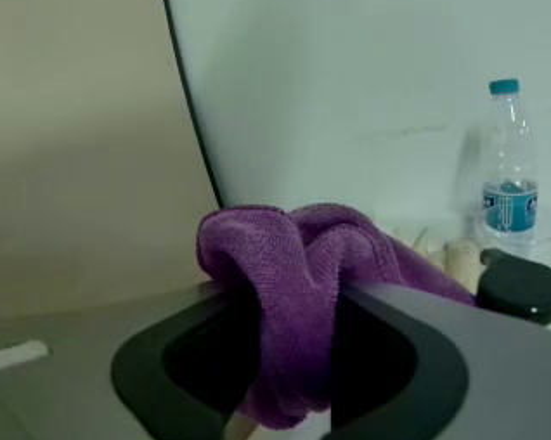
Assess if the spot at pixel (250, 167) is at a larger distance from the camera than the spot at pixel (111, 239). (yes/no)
Yes.
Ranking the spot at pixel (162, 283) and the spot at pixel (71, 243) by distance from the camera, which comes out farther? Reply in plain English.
The spot at pixel (162, 283) is more distant.
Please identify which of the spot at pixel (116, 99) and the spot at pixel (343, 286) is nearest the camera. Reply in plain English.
The spot at pixel (343, 286), by the look of it.
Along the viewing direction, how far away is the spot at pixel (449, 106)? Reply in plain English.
Maybe 27.6 cm.
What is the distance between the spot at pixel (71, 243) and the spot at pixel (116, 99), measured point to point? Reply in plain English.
Somewhere around 26.3 cm.
